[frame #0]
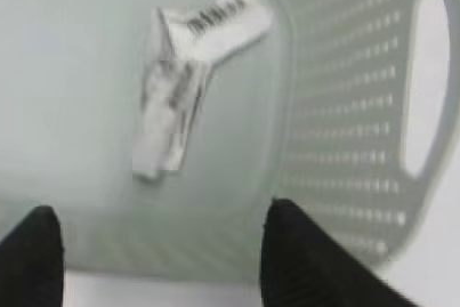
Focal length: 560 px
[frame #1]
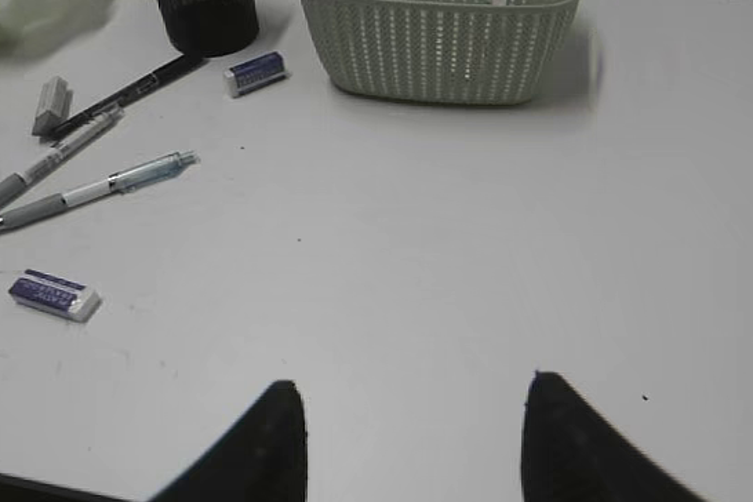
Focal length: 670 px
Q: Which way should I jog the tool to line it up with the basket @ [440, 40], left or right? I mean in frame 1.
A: Pretty sure it's right.
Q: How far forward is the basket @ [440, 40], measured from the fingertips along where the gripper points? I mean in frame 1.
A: 41.0 centimeters from the fingertips.
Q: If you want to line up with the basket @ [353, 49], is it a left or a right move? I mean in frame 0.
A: Looks like right.
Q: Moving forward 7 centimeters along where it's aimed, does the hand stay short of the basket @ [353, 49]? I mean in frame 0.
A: yes
